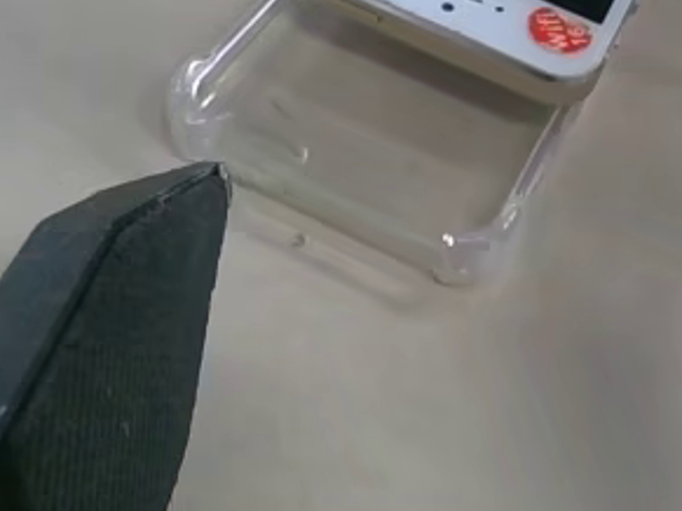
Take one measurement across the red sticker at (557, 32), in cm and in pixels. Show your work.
True size ≈ 1.1 cm
Edge pixels: (531, 19), (587, 49)
Size in pixels = √((587 − 531)² + (49 − 19)²) = 64 px
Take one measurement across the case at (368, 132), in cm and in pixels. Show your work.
True size ≈ 5.5 cm
Edge pixels: (208, 54), (524, 209)
Size in pixels = √((524 − 208)² + (209 − 54)²) = 352 px
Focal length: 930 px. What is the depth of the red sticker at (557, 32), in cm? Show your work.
Depth = focal length × true size / size in pixels = 930 × 1.1 / 64 = 16.0 cm
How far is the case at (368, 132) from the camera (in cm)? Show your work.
Depth = focal length × true size / size in pixels = 930 × 5.5 / 352 = 14.5 cm
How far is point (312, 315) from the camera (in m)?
0.122
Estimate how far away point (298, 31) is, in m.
0.153
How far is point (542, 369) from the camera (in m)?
0.122
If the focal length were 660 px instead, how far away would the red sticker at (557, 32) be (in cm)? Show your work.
Depth = focal length × true size / size in pixels = 660 × 1.1 / 64 = 11.3 cm
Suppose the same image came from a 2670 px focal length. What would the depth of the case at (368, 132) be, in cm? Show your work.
Depth = focal length × true size / size in pixels = 2670 × 5.5 / 352 = 41.7 cm
